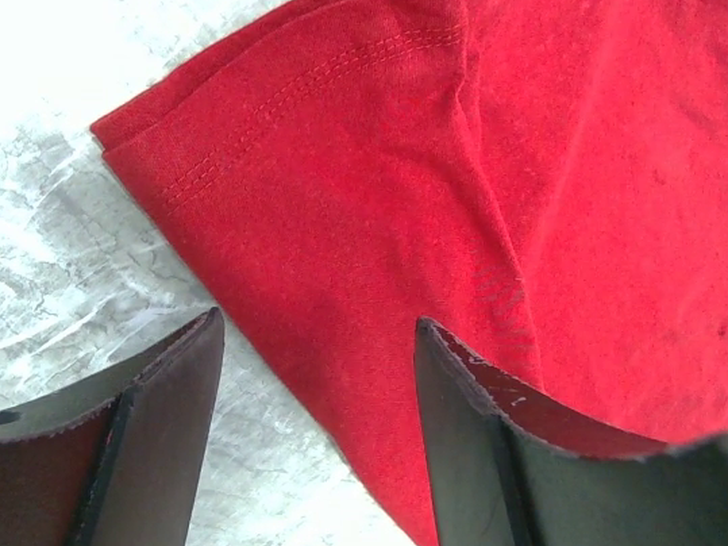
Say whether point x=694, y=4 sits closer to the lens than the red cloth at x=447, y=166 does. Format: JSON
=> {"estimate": false}
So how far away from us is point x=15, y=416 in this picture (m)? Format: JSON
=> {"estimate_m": 0.073}
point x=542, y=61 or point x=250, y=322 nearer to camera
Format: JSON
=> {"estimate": "point x=250, y=322"}
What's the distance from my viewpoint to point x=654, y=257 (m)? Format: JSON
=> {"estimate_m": 0.331}
